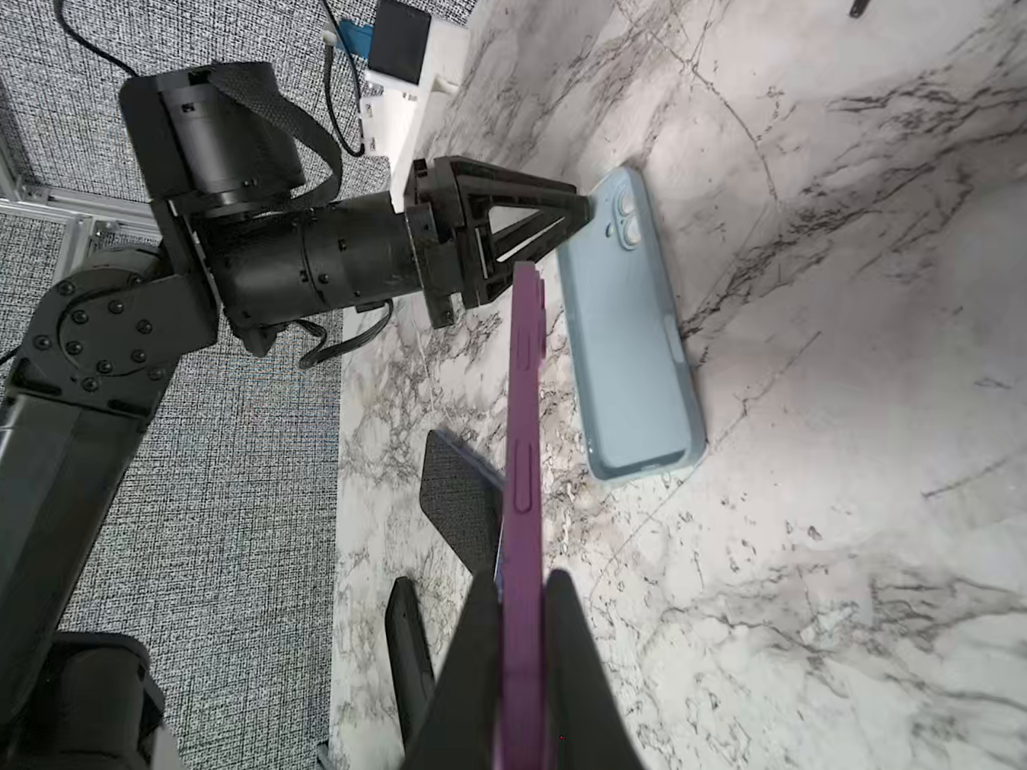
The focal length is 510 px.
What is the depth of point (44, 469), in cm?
25.2
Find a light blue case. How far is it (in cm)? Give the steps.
Location: (635, 385)
Edges: (593, 190), (652, 473)
Span in pixels = √((652 - 593)² + (473 - 190)²) = 289 px
Physical span ≈ 15.5 cm
Distance from the camera = focal length · physical span / span in pixels = 510 · 15.5 / 289 = 27.4 cm
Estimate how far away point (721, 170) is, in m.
0.231
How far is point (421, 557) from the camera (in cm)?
48.0
